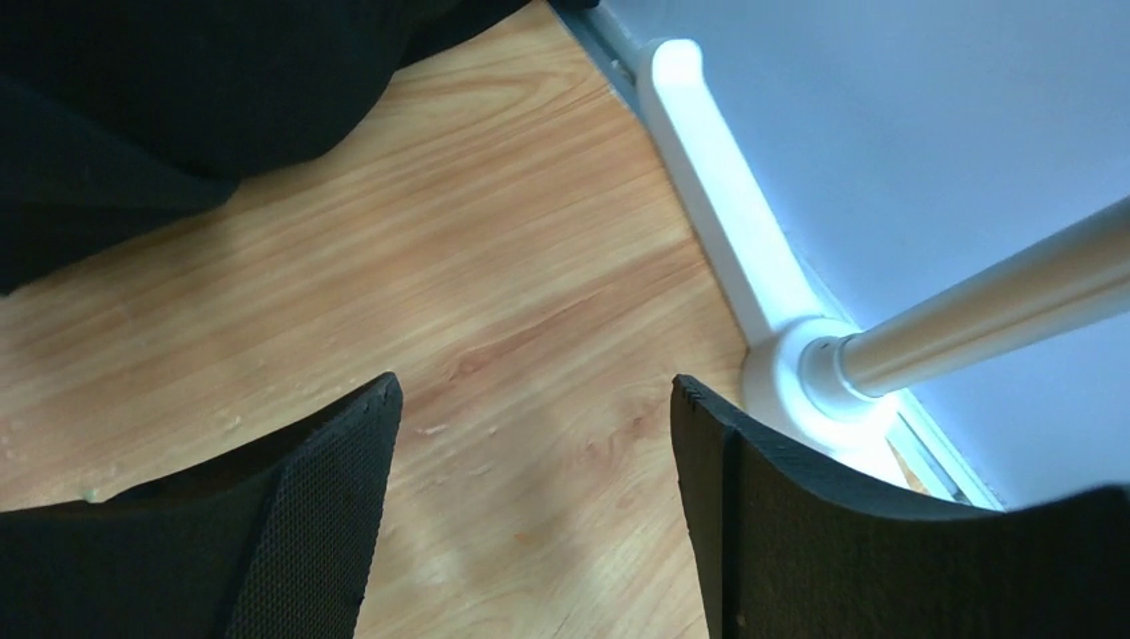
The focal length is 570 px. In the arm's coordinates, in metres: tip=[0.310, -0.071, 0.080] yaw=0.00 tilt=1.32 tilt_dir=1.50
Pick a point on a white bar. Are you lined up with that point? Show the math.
White bar: at (1057, 286)
Going straight down, the gripper lands at: (494, 449)
Gap right in the image ≈ 0.118 m
Gap up in the image ≈ 0.019 m
Image right, in the arm's axes = (cos(yaw), sin(yaw)) = (cos(0.00), sin(0.00)) = (1.000, 0.000)
Image up, in the arm's axes = (-sin(yaw), cos(yaw)) = (0.000, 1.000)
Move = gap right × image right + gap up × image up = 0.118 × (1.000, 0.000) + 0.019 × (0.000, 1.000) = (0.118, 0.019) m
New position = tip + move = (0.310, -0.071) + (0.118, 0.019) = (0.428, -0.052) m
Length of the move = √(0.118² + 0.019²) = 0.120 m
Lined up (within 0.02 m)? 0.120 ≥ 0.02, so no
